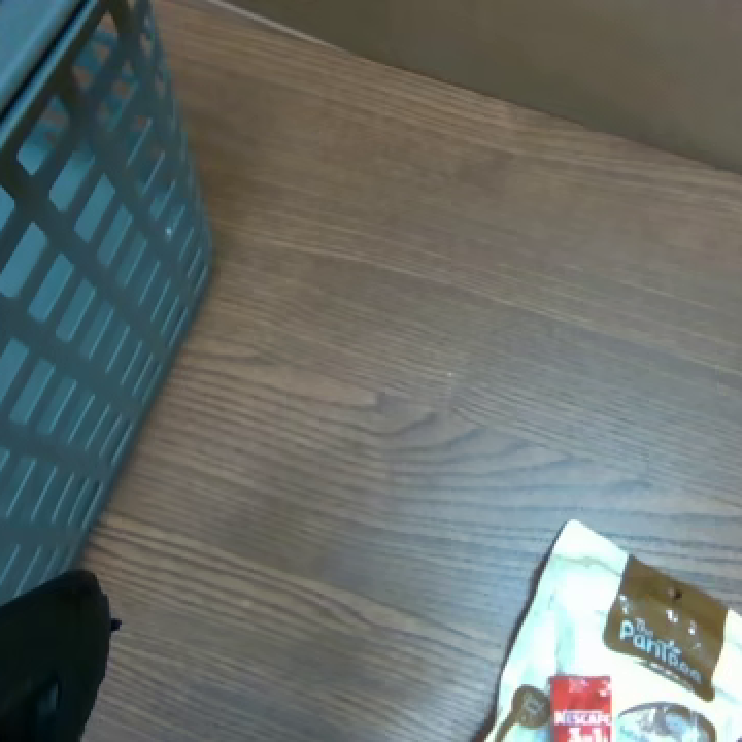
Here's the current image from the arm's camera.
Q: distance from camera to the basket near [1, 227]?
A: Approx. 8.3 in
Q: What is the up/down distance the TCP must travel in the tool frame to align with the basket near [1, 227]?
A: 0.8 in up
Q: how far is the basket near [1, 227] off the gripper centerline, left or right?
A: 5.6 in to the left
